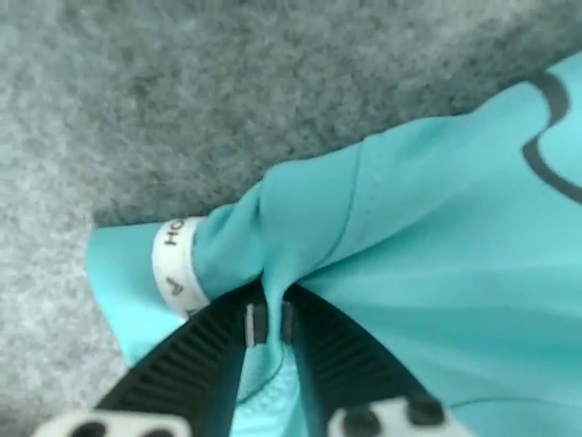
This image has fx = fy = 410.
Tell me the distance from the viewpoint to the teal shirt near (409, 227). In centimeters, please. 10.3 cm
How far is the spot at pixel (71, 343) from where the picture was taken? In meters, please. 0.122 m
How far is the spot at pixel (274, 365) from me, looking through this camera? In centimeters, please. 12.3 cm
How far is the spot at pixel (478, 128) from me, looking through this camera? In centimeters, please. 9.2 cm
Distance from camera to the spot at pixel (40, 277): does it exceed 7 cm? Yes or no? yes
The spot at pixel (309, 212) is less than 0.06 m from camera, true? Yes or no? no
